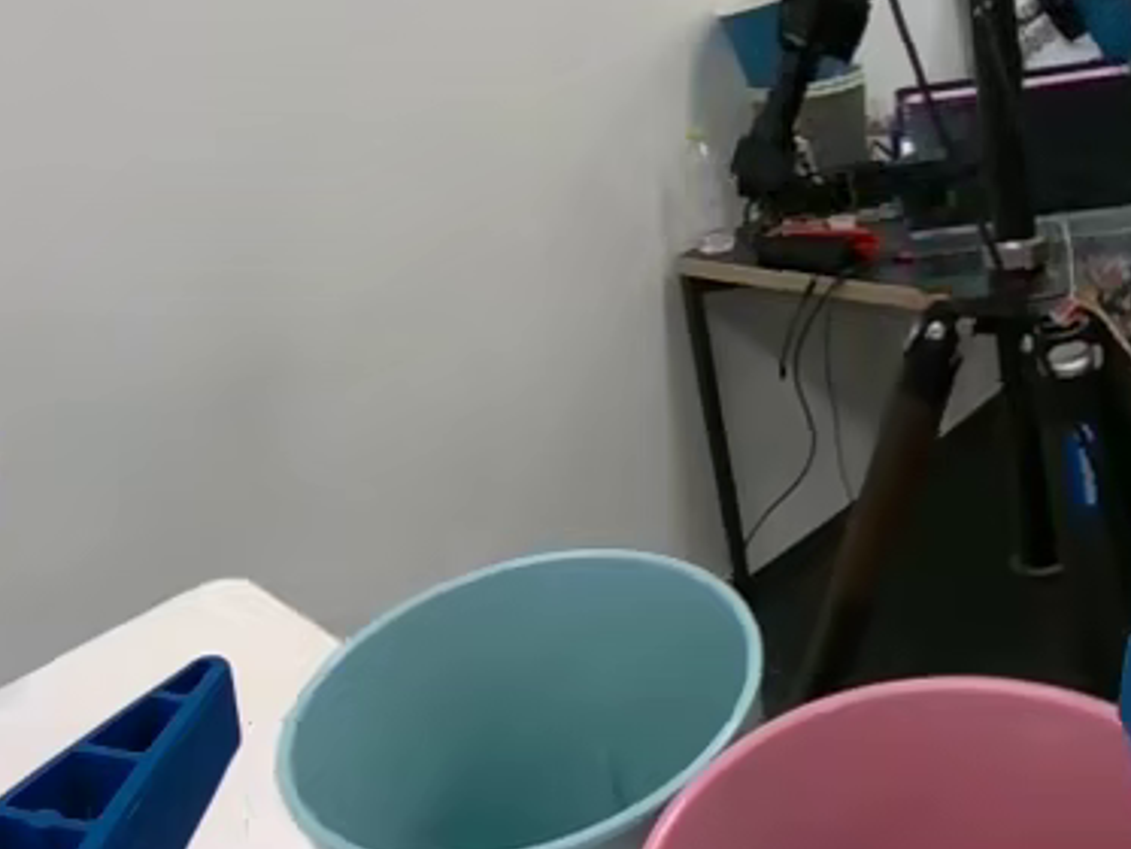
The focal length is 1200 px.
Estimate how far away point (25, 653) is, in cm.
138.6
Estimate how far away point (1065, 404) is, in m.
0.80
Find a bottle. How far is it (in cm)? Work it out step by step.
Location: (701, 189)
Endpoints: (698, 130), (712, 254)
Apparent size = √((712 - 698)² + (254 - 130)²) = 125 px
Actual size ≈ 20.6 cm
Depth = focal length × actual size / apparent size = 1200 × 20.6 / 125 = 197.8 cm
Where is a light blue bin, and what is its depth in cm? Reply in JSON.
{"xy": [480, 802], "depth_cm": 48.6}
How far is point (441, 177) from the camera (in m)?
1.67
